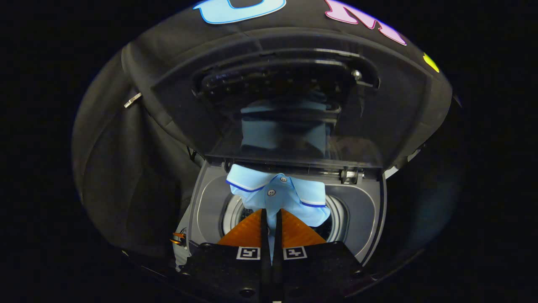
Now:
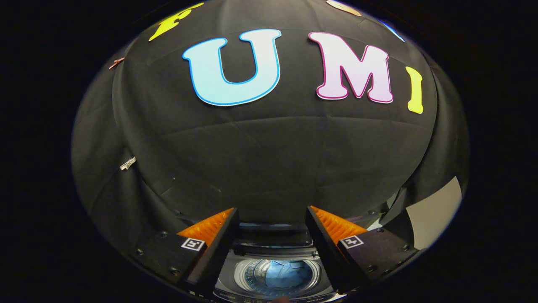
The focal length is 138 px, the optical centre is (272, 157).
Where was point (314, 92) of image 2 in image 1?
[323, 14]
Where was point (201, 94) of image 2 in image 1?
[208, 18]
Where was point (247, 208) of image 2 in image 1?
hidden
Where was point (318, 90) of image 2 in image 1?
[326, 13]
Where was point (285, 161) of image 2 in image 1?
hidden
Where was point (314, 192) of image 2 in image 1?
hidden
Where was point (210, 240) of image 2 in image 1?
on the gripper
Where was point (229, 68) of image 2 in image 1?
out of view
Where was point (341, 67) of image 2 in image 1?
out of view
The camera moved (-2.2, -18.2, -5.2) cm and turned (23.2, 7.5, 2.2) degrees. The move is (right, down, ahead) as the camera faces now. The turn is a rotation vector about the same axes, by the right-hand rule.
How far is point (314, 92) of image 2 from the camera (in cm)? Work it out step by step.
Match in image 1: (323, 14)
Lens distortion: too large to triangulate
Depth ≈ 37.0 cm
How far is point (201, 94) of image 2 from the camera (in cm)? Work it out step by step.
Match in image 1: (208, 18)
Lens distortion: too large to triangulate
Depth ≈ 35.3 cm
